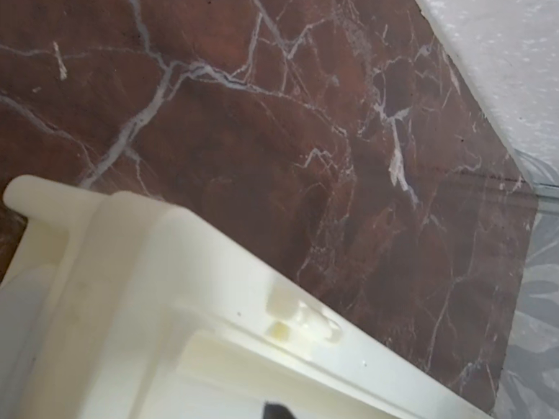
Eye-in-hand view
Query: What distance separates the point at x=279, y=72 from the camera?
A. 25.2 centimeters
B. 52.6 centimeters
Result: A
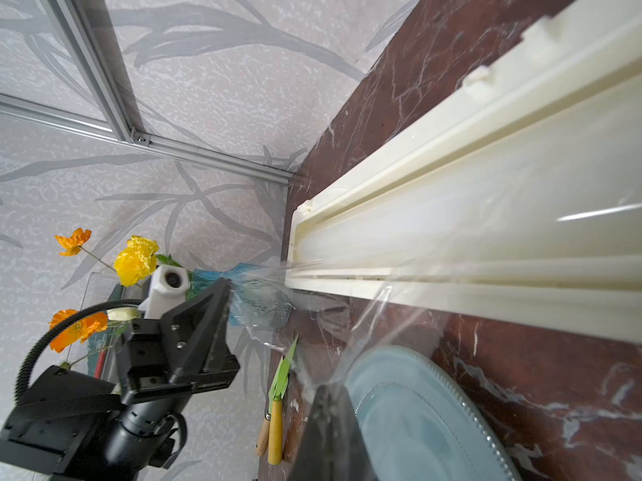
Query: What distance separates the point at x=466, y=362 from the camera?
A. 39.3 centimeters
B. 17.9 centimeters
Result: B
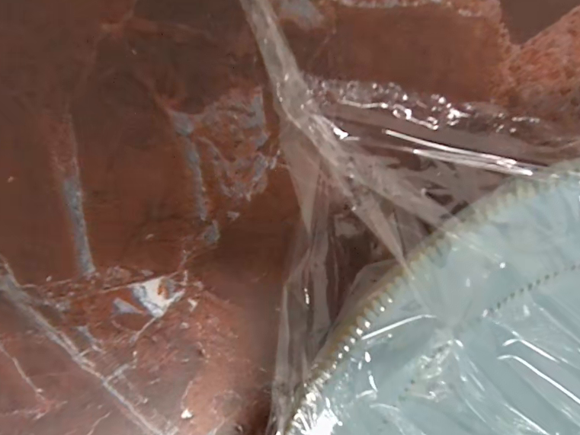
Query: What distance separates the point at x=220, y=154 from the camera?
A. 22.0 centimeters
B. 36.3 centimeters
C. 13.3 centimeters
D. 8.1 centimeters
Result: C
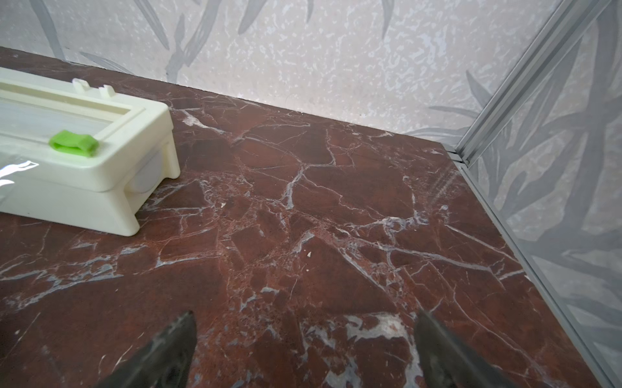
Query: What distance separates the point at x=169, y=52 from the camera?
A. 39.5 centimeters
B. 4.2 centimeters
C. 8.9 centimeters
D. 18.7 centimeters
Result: A
